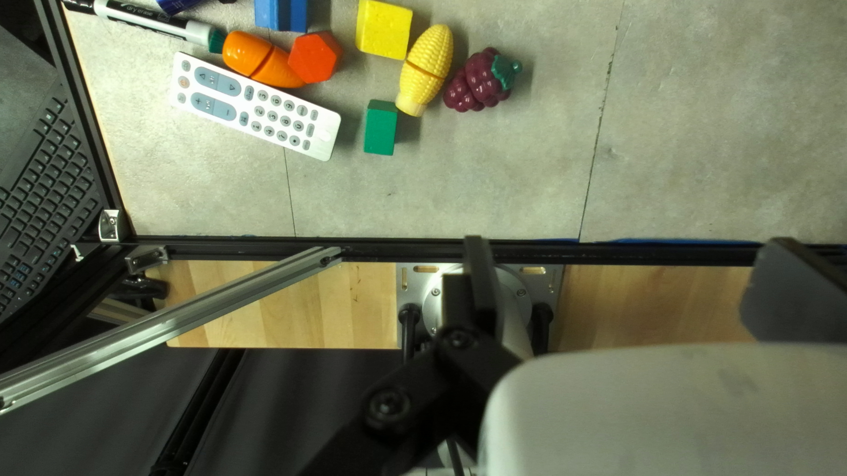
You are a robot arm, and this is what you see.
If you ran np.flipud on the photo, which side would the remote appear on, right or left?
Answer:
left
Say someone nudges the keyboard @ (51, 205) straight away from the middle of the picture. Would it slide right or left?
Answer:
left
